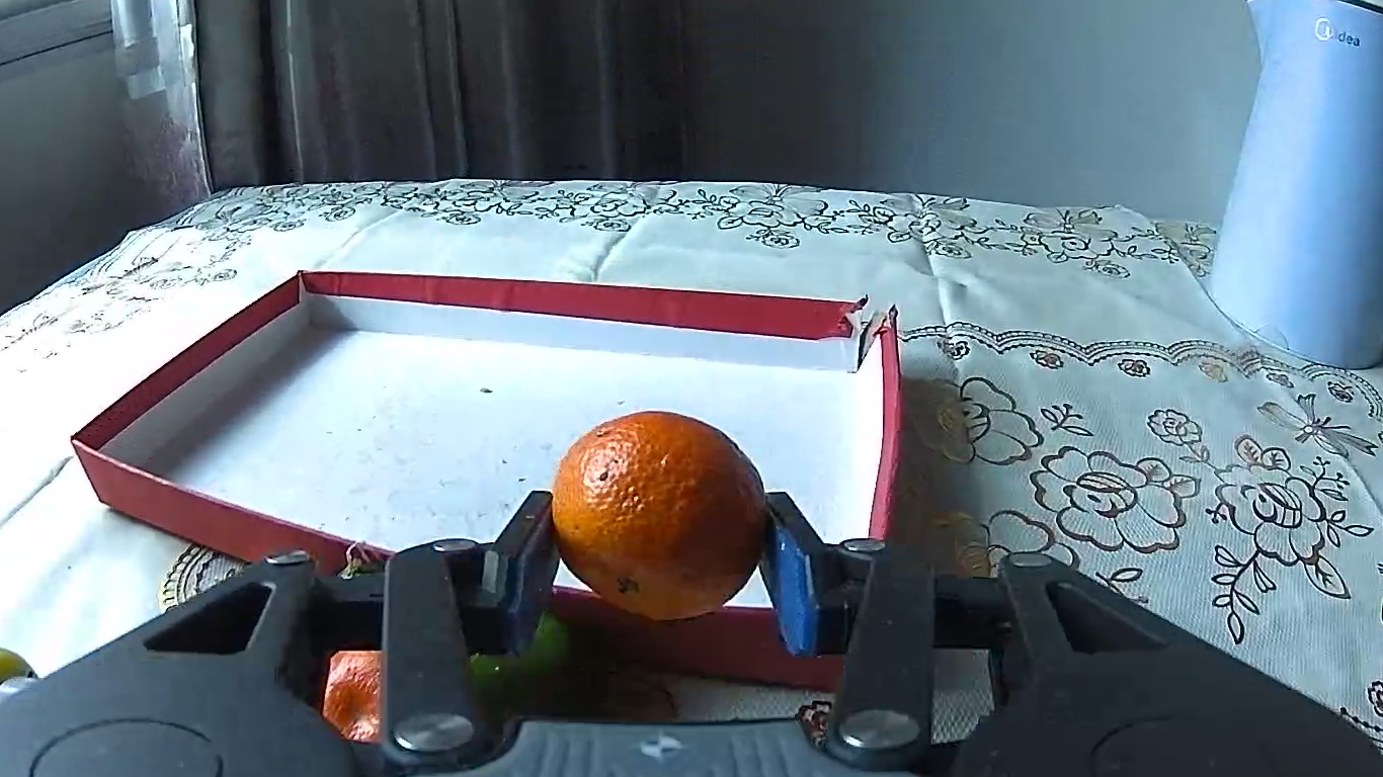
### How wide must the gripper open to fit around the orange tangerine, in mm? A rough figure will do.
33 millimeters

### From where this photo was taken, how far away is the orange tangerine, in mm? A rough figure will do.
108 millimeters

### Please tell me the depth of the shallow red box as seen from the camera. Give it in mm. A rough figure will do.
226 millimeters

